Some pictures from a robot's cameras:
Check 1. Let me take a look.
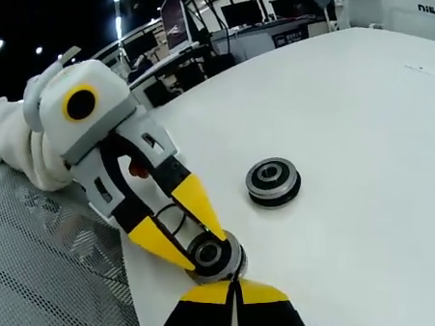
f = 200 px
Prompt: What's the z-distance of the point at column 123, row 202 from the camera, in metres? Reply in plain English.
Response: The camera is 0.132 m from the point at column 123, row 202.

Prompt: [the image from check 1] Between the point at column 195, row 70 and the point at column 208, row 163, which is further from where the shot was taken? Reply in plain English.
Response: The point at column 195, row 70 is more distant.

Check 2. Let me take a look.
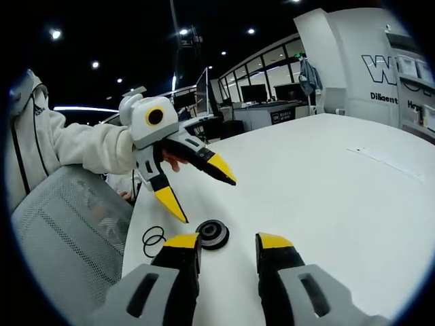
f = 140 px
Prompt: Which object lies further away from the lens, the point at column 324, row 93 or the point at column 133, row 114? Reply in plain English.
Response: The point at column 324, row 93 is the more distant one.

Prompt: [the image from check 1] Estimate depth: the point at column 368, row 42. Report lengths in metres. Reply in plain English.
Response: About 0.427 m.

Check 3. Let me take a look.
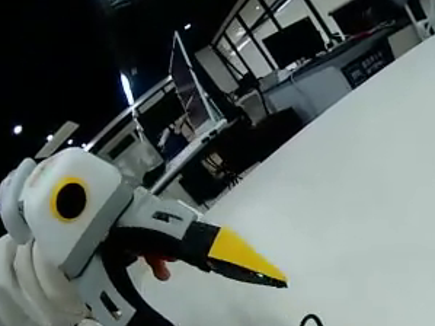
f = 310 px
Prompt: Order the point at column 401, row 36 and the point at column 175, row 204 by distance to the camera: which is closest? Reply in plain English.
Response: That's the point at column 175, row 204.

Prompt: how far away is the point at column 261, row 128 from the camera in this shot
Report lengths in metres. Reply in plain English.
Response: Around 2.296 m.

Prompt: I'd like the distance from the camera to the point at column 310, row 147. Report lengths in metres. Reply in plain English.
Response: Around 0.530 m.

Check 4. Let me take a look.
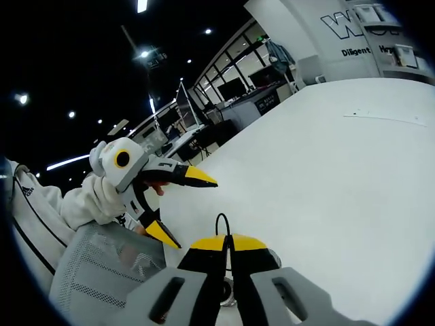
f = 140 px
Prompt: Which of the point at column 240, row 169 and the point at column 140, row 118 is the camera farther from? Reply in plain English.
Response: That would be the point at column 140, row 118.

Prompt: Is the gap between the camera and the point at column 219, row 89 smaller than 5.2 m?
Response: yes

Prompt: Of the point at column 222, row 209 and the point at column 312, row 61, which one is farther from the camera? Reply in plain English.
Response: I think the point at column 312, row 61.

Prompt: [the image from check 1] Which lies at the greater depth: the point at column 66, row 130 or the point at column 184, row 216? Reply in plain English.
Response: My answer is the point at column 184, row 216.

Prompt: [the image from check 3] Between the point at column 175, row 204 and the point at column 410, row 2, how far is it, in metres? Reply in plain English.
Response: Roughly 2.180 m in a straight line.

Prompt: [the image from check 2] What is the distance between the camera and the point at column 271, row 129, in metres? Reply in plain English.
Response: Looks like 0.624 m.

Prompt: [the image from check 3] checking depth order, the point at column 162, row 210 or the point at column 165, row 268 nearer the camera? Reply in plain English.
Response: The point at column 162, row 210 is the nearer one.

